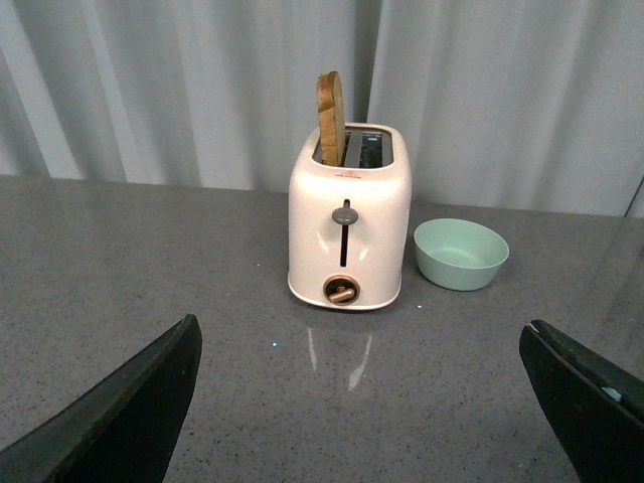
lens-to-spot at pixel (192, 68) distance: 24.9 inches.
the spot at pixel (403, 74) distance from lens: 23.8 inches.
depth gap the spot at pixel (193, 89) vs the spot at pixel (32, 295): 6.6 inches.
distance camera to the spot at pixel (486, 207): 28.5 inches.
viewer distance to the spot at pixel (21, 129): 29.5 inches.
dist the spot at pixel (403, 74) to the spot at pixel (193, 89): 13.2 inches.
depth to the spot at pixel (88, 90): 27.1 inches.
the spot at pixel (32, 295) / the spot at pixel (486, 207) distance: 27.7 inches.
